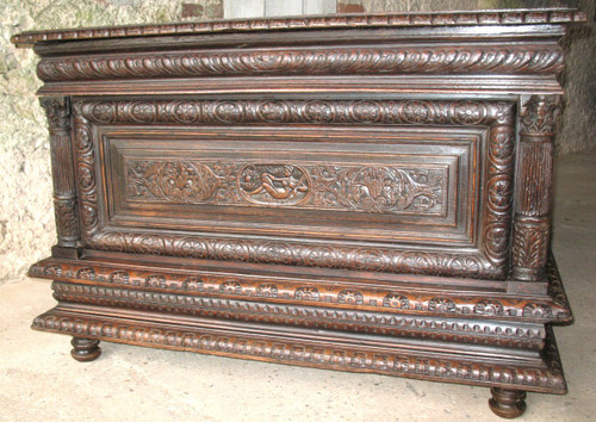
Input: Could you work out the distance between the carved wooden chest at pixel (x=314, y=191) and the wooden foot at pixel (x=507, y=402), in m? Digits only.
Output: 0.68
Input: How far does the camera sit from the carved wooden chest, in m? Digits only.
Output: 2.14
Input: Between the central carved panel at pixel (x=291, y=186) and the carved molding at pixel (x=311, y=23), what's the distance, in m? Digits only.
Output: 0.41
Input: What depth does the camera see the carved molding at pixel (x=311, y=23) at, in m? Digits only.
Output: 1.96
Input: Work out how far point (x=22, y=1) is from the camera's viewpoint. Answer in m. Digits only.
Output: 2.68
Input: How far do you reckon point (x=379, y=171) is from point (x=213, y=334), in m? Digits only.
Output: 0.59
